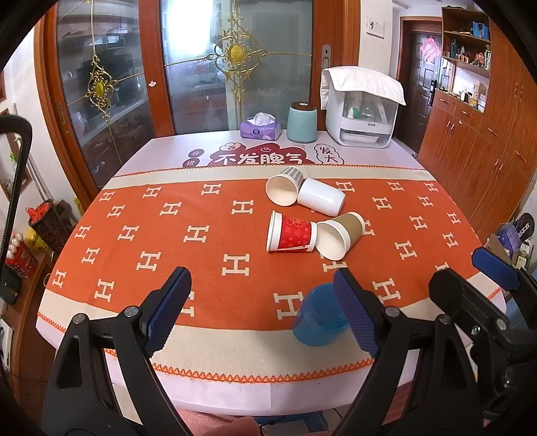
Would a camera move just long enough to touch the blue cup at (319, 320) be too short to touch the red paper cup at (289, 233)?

yes

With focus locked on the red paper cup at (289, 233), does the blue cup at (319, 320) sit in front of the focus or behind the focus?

in front of the focus

